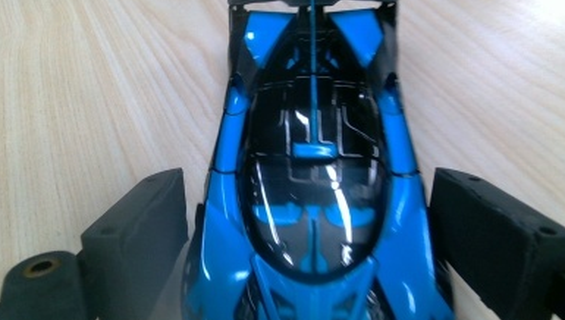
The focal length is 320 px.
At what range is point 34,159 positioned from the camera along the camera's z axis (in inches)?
5.20

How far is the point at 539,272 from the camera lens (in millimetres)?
61

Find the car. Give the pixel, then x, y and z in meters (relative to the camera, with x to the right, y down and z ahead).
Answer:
[313,181], at (0.008, 0.005, 0.078)

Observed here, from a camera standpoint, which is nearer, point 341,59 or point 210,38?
point 341,59

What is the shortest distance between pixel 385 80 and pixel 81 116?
13.2 centimetres

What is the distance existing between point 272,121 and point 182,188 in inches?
1.30

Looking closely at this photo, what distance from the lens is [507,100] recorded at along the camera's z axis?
13.8 cm

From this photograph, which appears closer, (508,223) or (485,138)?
(508,223)

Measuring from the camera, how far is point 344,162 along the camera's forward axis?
81mm

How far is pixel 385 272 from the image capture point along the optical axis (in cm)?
7.2

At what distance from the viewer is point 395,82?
9.3 centimetres

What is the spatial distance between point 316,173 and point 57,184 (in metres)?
0.11

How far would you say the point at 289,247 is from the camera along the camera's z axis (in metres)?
0.07

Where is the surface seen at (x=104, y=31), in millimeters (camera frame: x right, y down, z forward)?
(-101, -73, 179)

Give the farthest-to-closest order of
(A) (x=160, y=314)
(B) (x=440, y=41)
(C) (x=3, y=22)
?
1. (C) (x=3, y=22)
2. (B) (x=440, y=41)
3. (A) (x=160, y=314)

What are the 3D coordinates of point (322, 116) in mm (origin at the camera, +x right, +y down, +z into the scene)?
(11, -12, 87)

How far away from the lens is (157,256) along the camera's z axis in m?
0.07
